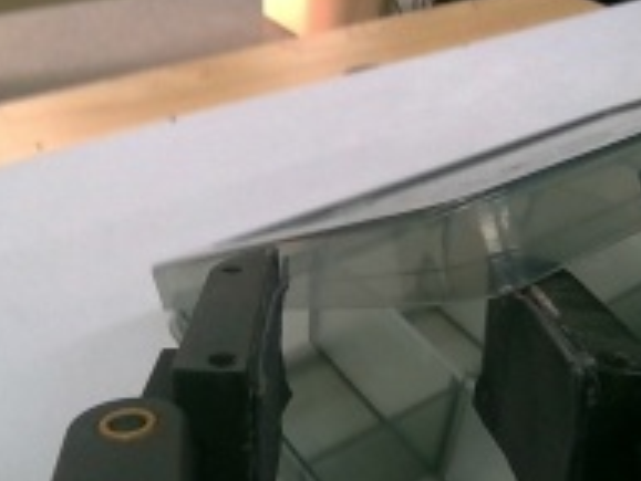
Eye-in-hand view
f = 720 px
measured depth of the lid seen at 606,187: 88 mm
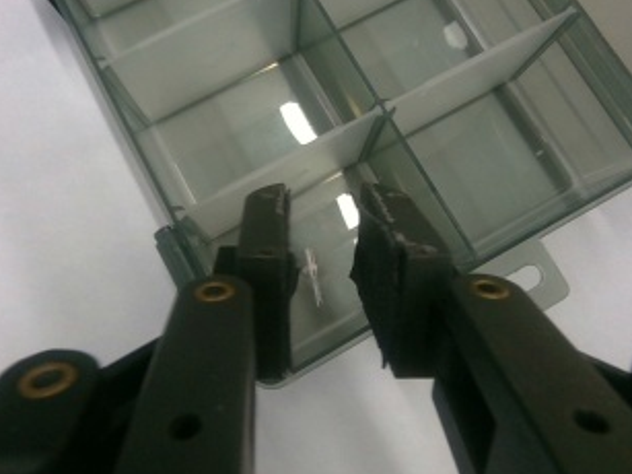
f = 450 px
measured depth of the small screw seen at 313,275: 156 mm
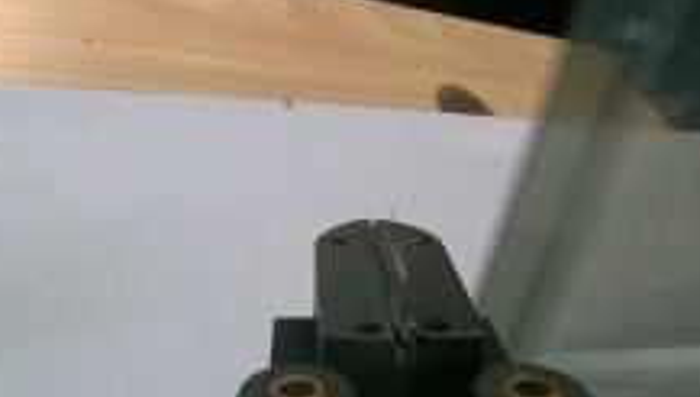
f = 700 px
measured depth of pixel 82,192: 186 mm
